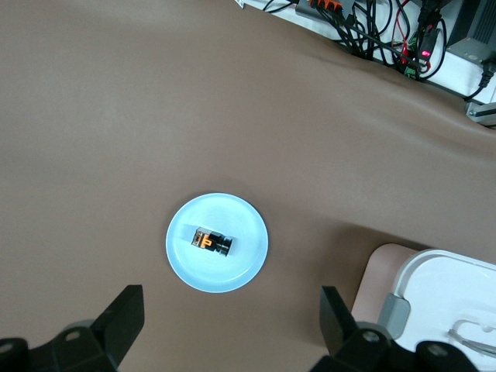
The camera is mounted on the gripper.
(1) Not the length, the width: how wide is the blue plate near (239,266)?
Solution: approx. 18.8 centimeters
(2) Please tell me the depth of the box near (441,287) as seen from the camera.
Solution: approx. 45.1 centimeters
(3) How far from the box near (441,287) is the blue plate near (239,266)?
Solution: approx. 33.1 centimeters
